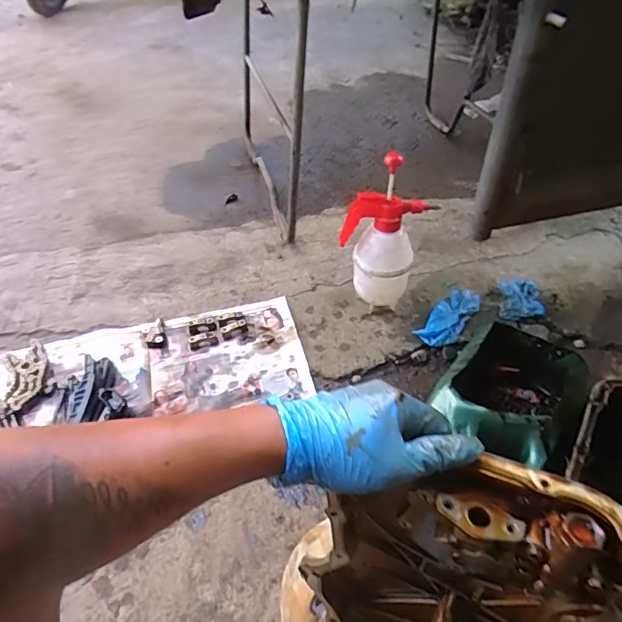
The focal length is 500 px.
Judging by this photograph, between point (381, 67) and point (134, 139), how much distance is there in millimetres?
1061

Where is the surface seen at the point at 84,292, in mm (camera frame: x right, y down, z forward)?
(-486, -39, 1064)

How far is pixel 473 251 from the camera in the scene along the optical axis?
1.161 metres

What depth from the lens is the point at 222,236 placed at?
1203mm

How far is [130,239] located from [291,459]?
1.051 metres

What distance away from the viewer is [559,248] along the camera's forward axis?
3.758ft

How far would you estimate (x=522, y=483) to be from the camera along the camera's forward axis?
334mm

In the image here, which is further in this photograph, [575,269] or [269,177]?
[269,177]

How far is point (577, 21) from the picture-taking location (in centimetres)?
64.9

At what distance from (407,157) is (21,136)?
3.996 feet

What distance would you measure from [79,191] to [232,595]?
1.121m

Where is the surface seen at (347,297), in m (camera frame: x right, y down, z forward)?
(0.078, -0.028, 1.063)

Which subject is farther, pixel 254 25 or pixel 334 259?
pixel 254 25

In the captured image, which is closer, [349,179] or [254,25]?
[349,179]

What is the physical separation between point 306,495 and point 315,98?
141.9 cm

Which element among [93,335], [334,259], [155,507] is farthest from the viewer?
[334,259]

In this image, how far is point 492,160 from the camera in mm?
817

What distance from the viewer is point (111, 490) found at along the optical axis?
0.257 metres

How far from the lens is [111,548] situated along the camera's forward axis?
26.1 cm

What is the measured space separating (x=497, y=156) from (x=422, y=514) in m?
0.628

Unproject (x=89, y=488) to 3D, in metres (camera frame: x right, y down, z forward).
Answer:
(-0.112, 0.090, 0.251)

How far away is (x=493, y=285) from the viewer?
1.083m

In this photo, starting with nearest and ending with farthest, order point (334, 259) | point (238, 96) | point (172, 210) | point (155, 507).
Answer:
1. point (155, 507)
2. point (334, 259)
3. point (172, 210)
4. point (238, 96)
